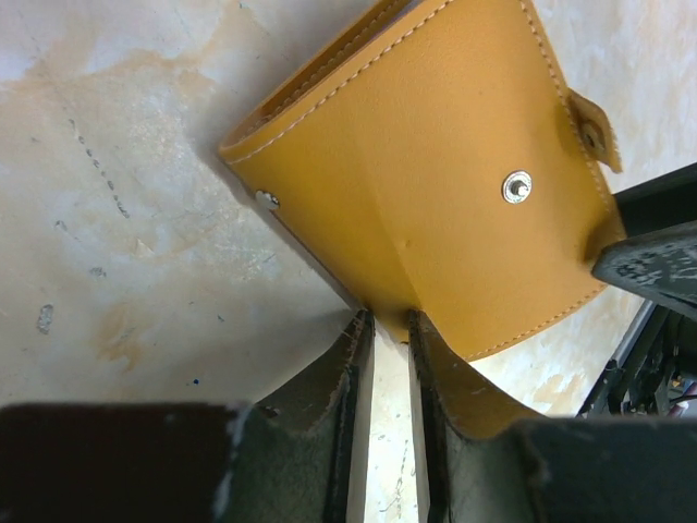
From the camera, how far is point (200,162)?
(a) 43.9 cm
(b) 28.1 cm
(c) 18.0 cm
(d) 11.5 cm
(d)
Point (606,354) is how far from the camera?
(a) 28.8 cm
(b) 13.8 cm
(c) 60.0 cm
(a)
Which is more close to camera, point (520,32) or point (370,483)?
(a) point (520,32)
(b) point (370,483)
(a)
Compute the depth of point (272,76) in camera coordinates.
(a) 12.3 cm
(b) 22.3 cm
(a)
which one closer to camera, point (602,300) or point (154,353)?
(a) point (154,353)
(b) point (602,300)
(a)
